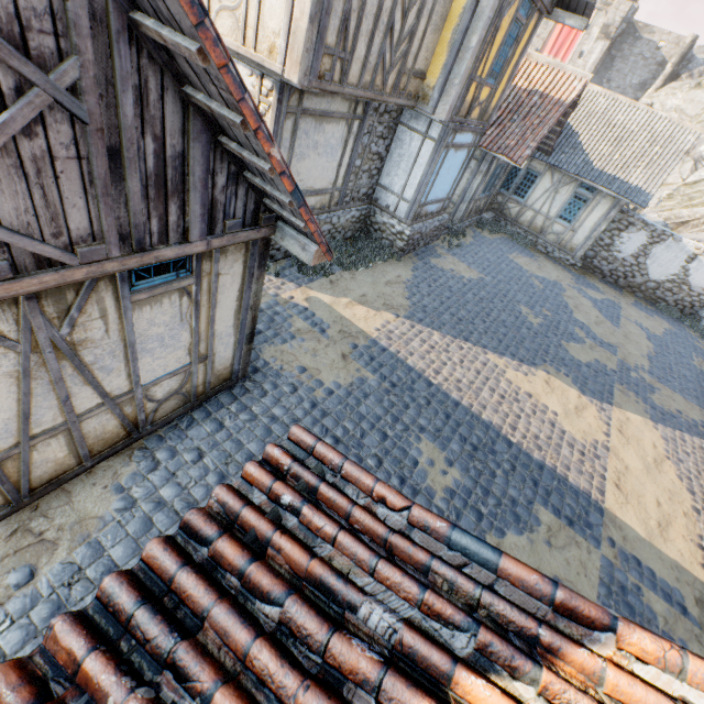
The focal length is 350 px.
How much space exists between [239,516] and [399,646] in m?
0.91

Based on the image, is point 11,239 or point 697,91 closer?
point 11,239

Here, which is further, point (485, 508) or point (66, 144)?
point (485, 508)

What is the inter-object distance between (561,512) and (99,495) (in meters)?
7.33

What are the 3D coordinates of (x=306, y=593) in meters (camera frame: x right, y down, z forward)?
(-0.19, 1.02, 1.49)

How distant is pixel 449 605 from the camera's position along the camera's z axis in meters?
1.42

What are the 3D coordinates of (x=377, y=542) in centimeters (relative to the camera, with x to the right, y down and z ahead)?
(13, 92, 170)

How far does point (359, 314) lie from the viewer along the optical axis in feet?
29.1

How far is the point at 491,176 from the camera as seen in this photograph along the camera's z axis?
15.1 metres

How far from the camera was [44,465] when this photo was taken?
395 centimetres

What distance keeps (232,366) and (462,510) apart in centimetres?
448

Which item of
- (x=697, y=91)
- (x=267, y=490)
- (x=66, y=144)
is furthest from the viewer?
(x=697, y=91)

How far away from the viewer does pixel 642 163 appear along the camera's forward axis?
15.1 m

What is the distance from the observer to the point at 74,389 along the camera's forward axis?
12.0 feet

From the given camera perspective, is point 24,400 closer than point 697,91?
Yes

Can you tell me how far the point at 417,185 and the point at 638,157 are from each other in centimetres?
1159

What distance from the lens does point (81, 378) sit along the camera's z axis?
364 cm

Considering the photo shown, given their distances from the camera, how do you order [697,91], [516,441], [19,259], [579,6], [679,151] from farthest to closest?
[697,91] → [679,151] → [579,6] → [516,441] → [19,259]

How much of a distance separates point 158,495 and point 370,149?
9864 mm

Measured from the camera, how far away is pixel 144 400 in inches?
182

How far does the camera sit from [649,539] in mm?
6602

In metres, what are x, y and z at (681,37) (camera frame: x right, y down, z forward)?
(32.96, -31.42, 35.22)

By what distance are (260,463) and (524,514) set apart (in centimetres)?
583
